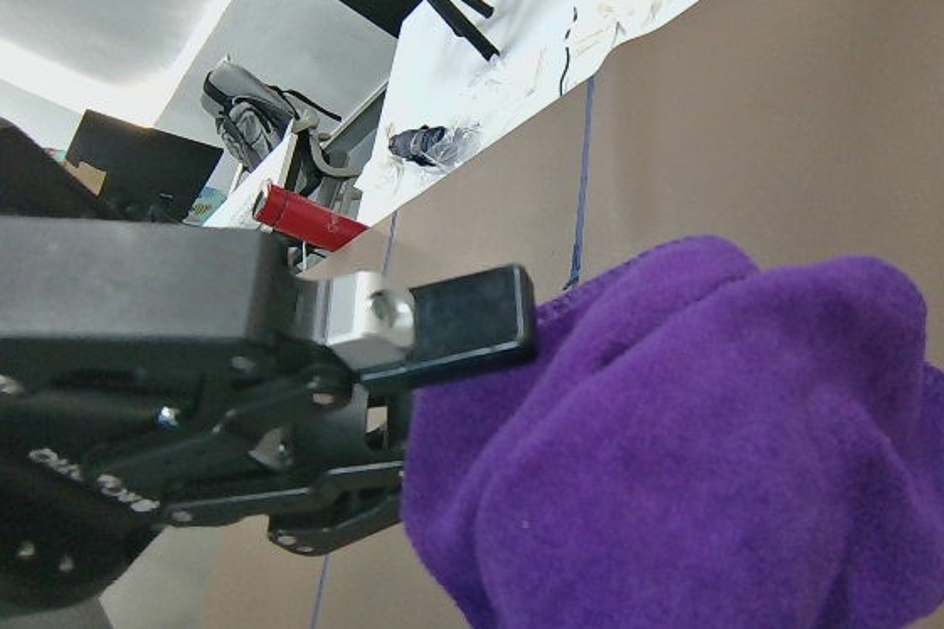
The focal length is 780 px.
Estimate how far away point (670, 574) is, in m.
0.124
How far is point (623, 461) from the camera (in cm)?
13.2
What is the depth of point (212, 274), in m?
0.147
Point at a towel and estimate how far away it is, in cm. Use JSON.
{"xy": [727, 485], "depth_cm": 12.8}
